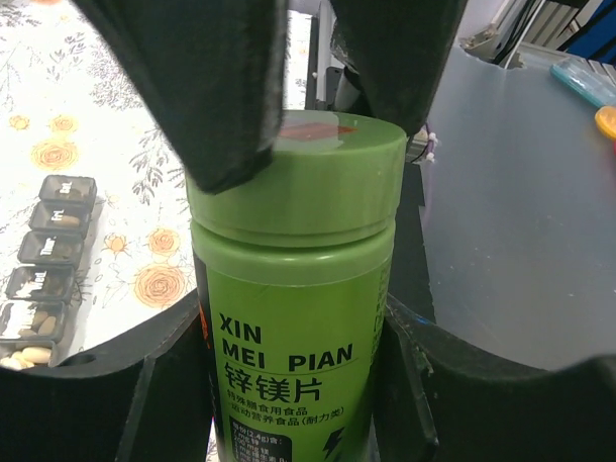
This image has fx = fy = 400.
For pixel (423,292) and pixel (406,81), how much farther from the camera is the first? -> Something like 247 millimetres.
